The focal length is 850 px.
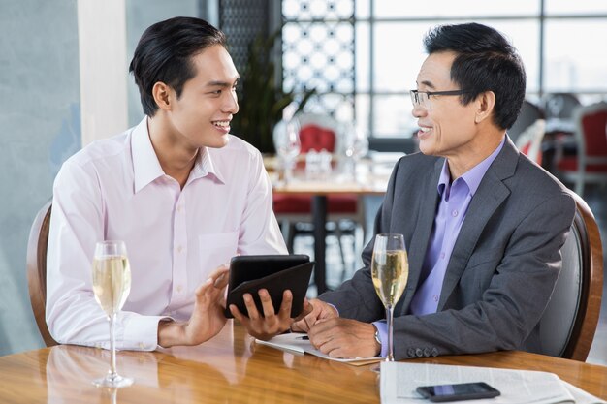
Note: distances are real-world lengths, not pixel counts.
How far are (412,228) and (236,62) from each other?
589cm

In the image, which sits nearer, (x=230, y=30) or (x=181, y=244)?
(x=181, y=244)

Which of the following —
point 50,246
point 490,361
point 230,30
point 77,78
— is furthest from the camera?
point 230,30

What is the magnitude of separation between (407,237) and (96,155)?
0.78m

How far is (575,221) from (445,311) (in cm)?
39

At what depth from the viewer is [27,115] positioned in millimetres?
2664

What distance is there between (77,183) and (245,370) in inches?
28.1

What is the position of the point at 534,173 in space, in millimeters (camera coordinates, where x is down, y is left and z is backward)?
(-63, -518, -1907)

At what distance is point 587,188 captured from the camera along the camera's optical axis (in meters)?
10.2

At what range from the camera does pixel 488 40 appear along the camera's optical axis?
1.93 metres

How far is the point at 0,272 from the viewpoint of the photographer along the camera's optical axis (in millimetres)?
2732

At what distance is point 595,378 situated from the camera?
4.86 ft

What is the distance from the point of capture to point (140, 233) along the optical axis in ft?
6.81

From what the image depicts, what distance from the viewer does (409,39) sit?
34.9 ft

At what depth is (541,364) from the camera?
156 cm

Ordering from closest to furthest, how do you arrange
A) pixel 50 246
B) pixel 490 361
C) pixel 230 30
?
pixel 490 361 < pixel 50 246 < pixel 230 30

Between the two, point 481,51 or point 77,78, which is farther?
point 77,78

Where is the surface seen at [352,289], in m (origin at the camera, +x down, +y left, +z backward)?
(0.21, -0.12, -2.08)

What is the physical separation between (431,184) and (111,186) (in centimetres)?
77

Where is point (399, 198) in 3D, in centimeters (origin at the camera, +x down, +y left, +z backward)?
(-1, -24, -214)

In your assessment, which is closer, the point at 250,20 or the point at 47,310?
the point at 47,310

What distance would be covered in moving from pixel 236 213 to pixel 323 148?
391cm

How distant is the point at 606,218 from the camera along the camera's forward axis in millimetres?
8109
